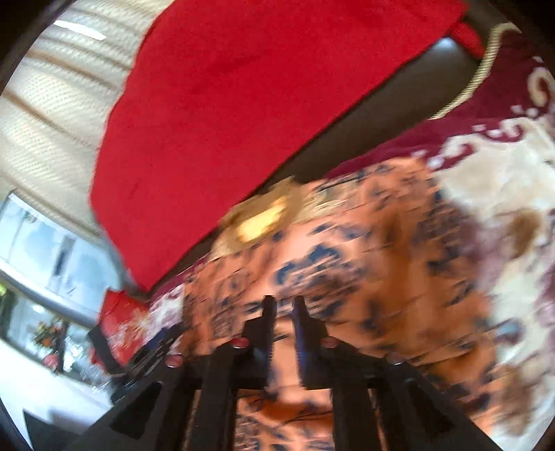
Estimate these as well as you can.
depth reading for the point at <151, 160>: 14 in
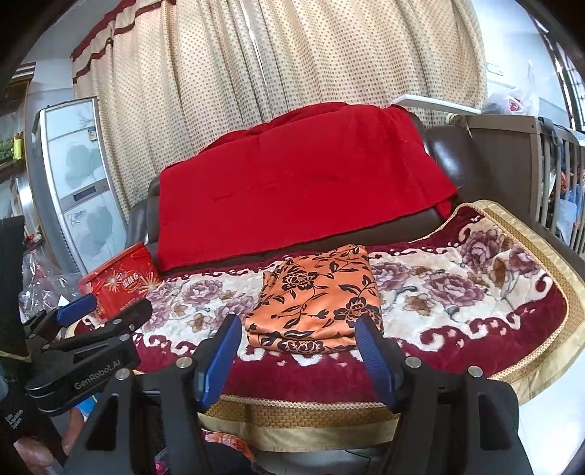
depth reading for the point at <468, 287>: 15 in
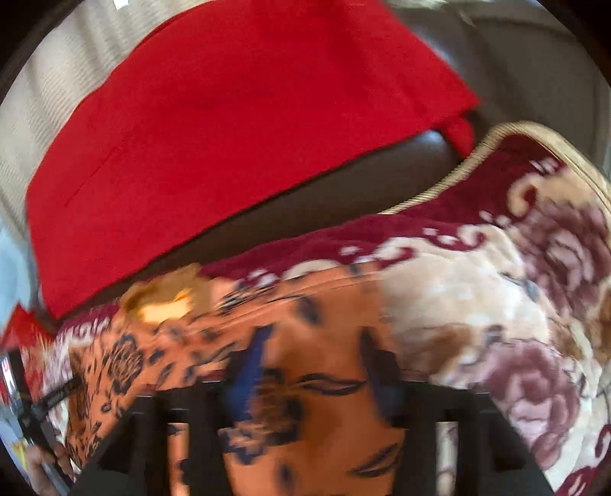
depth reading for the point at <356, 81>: 10 in
